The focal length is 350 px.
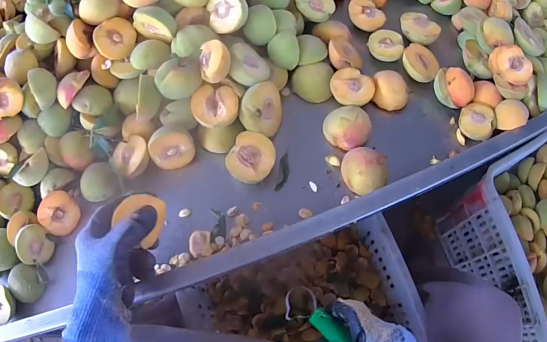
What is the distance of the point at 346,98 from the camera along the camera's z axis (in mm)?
461

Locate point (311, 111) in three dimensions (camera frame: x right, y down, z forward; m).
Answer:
(0.055, -0.084, 0.492)

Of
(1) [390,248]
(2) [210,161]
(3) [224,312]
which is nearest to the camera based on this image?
(2) [210,161]

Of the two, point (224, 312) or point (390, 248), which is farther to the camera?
point (224, 312)

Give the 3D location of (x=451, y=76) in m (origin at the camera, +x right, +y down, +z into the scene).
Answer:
(0.266, -0.143, 0.456)

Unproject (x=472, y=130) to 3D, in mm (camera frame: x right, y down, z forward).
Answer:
(295, -66, 453)

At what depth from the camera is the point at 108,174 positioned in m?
0.43

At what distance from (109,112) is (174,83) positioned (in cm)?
11.5

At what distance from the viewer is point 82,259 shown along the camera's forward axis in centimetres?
27.9

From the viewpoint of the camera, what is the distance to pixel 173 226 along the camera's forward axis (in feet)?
1.41

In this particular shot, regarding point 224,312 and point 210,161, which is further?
point 224,312

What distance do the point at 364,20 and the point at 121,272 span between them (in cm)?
50.5

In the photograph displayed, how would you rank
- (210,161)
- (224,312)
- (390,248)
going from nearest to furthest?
1. (210,161)
2. (390,248)
3. (224,312)

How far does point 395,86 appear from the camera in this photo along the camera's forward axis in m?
0.46

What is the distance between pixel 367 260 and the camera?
2.074 ft

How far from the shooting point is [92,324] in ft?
0.82

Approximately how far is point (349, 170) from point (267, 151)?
0.10m

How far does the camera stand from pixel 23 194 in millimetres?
434

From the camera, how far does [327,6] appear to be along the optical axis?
1.677 ft

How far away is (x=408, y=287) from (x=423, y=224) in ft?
1.19

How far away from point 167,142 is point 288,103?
0.18 meters

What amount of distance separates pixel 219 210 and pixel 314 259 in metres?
0.26
